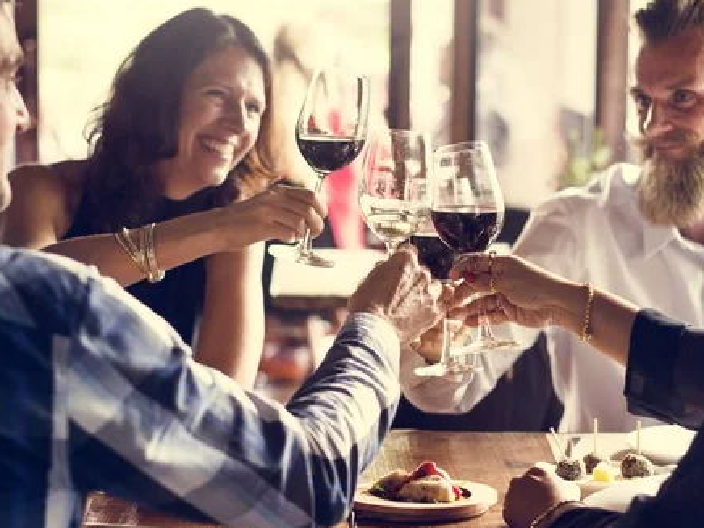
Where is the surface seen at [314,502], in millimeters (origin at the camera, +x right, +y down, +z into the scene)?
(-39, 243, 1383)

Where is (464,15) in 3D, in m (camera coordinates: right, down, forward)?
(0.49, -1.10, 5.95)

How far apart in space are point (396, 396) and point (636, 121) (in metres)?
1.50

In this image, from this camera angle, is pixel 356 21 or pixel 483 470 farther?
pixel 356 21

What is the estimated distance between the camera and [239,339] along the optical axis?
8.91ft

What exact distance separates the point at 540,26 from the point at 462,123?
3.54 ft

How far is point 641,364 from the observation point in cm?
183

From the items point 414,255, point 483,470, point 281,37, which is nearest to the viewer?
point 414,255

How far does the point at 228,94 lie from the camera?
9.09ft

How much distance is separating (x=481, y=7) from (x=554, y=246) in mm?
3642

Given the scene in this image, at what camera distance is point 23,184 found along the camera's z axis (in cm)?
275

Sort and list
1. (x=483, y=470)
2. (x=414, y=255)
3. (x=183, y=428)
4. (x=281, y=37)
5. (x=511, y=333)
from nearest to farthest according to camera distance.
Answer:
(x=183, y=428), (x=414, y=255), (x=483, y=470), (x=511, y=333), (x=281, y=37)

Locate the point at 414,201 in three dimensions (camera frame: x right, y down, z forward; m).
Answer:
(0.09, -0.09, 1.94)

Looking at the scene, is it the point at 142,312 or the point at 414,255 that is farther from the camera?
the point at 414,255

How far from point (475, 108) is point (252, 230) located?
400 centimetres

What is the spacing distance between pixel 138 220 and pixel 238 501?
1.52 meters

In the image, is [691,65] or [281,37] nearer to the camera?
[691,65]

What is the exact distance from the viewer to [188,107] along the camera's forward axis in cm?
278

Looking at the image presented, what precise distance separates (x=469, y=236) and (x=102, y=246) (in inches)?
26.8

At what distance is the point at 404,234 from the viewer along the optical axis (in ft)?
6.48

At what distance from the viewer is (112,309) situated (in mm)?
1249

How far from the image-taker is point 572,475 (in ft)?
6.49

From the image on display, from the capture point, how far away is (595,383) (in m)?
2.73
